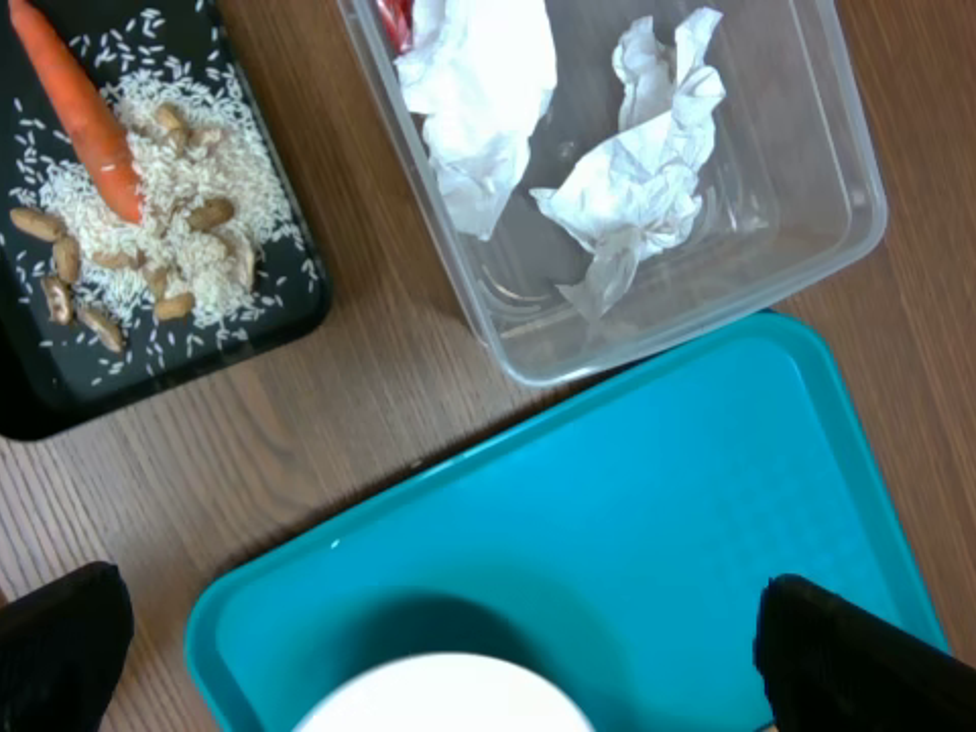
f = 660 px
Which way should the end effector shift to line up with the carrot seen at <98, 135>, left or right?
left
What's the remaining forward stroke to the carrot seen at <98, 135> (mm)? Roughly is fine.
266
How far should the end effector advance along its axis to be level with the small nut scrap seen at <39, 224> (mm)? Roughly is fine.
269
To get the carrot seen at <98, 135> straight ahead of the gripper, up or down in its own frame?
up
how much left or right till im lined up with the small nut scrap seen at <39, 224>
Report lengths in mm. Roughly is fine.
left: 213
